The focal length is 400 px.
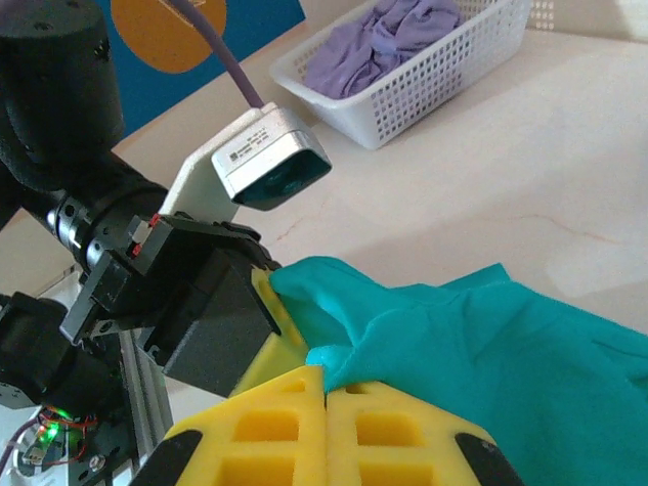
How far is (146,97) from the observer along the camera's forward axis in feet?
1.99

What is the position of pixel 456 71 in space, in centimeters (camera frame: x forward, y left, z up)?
(53.1, -17.5, 22.8)

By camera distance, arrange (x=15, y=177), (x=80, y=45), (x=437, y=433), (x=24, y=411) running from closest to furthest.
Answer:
1. (x=437, y=433)
2. (x=80, y=45)
3. (x=15, y=177)
4. (x=24, y=411)

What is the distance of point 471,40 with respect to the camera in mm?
505

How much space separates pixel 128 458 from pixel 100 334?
0.29 metres

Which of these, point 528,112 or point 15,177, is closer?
point 15,177

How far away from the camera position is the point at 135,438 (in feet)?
1.29

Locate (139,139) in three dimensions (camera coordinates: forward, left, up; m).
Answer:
(0.628, 0.290, 0.162)

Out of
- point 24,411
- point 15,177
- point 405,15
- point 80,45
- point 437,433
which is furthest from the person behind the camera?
point 405,15

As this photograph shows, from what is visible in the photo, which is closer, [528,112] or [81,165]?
[81,165]

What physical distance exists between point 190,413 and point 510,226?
1.195 ft

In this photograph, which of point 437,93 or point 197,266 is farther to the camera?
point 437,93

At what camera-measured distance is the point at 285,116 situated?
0.552 ft

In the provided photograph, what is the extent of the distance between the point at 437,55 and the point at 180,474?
0.53m

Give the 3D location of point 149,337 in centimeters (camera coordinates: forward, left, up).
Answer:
(18.2, 7.9, -4.3)

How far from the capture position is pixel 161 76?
601mm

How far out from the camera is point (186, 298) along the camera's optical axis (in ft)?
0.59

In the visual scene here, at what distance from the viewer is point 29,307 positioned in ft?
1.21

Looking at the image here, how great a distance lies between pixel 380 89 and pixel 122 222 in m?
0.36

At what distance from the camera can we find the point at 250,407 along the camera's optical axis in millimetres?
71

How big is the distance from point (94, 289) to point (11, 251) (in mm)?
609

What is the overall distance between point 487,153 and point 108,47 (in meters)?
0.42

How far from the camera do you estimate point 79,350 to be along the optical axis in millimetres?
412
